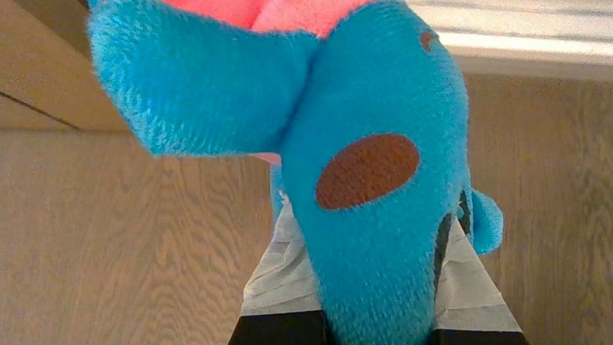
Input: Of the surface at x=130, y=211 and the surface at x=60, y=12, is the latter farther from the camera?
Output: No.
Input: How far away from the viewer does the surface at x=127, y=253 sit in inches?
Output: 25.3
Input: how far away is the surface at x=165, y=236 from the camera in this shot
Answer in inches.
Output: 25.4
Input: Work out how far the surface at x=18, y=267 is from the surface at x=130, y=211. Answer in inches.
Output: 7.8
Input: Tell me how far into the scene the surface at x=18, y=267 sits, measured from the camera. Answer in inches.
Output: 25.5
Input: Range to the surface at x=83, y=212 in inches?
Output: 25.9
